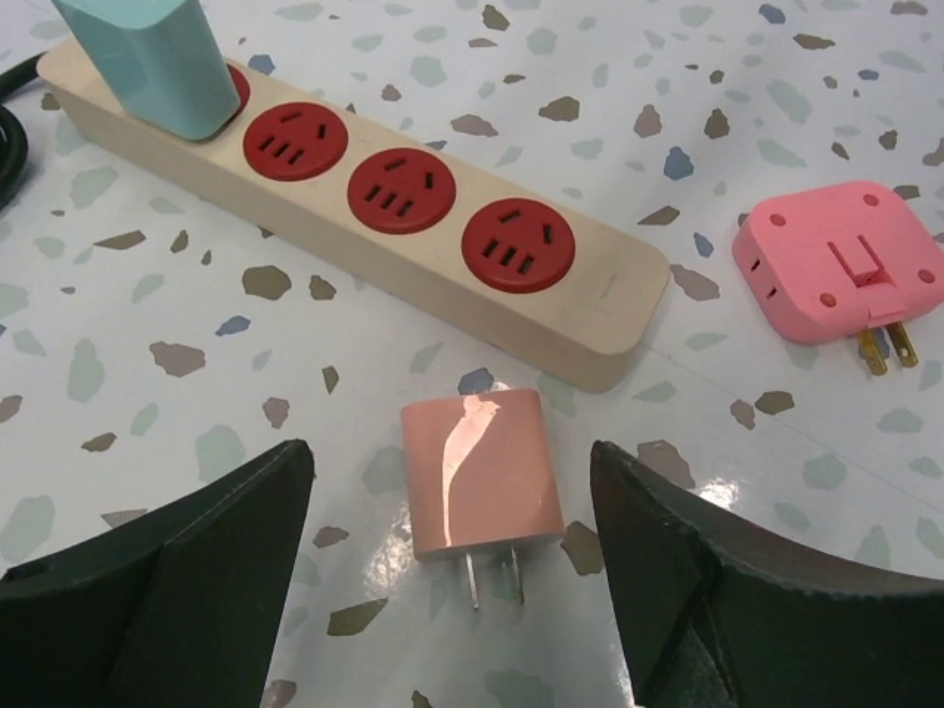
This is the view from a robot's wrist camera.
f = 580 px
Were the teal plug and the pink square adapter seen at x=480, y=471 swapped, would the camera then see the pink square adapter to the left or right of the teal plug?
Left

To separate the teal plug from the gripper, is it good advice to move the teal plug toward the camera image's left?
Yes

